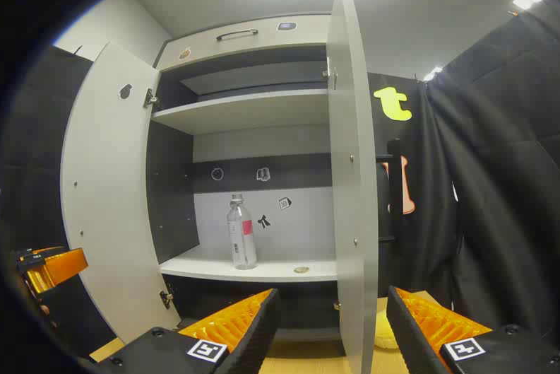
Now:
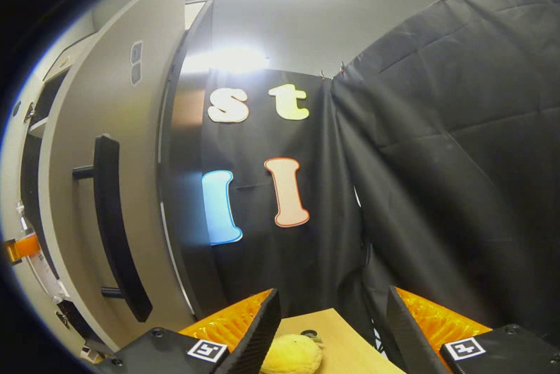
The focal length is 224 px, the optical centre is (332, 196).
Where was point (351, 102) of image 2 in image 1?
[448, 107]
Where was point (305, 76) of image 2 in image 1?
[402, 79]
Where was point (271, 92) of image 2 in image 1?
[376, 95]
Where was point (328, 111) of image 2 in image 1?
[427, 112]
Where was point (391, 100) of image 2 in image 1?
[487, 107]
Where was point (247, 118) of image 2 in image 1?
hidden
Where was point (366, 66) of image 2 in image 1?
[460, 74]
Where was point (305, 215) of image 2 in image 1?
[412, 206]
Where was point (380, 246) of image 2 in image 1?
[473, 237]
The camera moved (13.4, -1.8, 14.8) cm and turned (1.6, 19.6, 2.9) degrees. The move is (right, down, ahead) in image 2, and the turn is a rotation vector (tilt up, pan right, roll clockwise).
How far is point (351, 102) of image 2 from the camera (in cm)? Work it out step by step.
In image 1: (448, 107)
Lens distortion: too large to triangulate
Depth by eye ~ 103.0 cm
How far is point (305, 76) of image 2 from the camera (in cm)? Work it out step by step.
In image 1: (402, 79)
Lens distortion: too large to triangulate
Depth by eye ~ 115.0 cm
